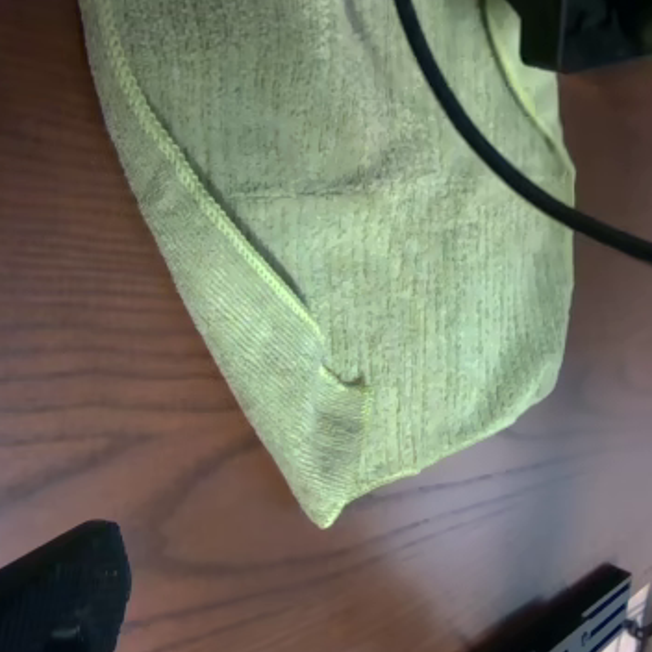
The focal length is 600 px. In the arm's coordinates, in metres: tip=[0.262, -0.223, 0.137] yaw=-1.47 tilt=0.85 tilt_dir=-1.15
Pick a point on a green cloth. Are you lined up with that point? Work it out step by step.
Green cloth: pixel (373, 273)
Spot straight below the gripper: (54, 367)
Error right in the picture ≈ 0.141 m
Error up in the picture ≈ 0.020 m
Picture right, in the arm's axes = (cos(yaw), sin(yaw)) = (cos(-1.47), sin(-1.47)) = (0.101, -0.995)
Picture up, in the arm's axes = (-sin(yaw), cos(yaw)) = (0.995, 0.101)
Move = error right × picture right + error up × picture up = 0.141 × (0.101, -0.995) + 0.020 × (0.995, 0.101) = (0.034, -0.138) m
New position = tip + move = (0.262, -0.223) + (0.034, -0.138) = (0.296, -0.361) m
Distance to move = √(0.034² + (-0.138)²) = 0.142 m
Lined up (within 0.02 m)? 0.142 ≥ 0.02, so no
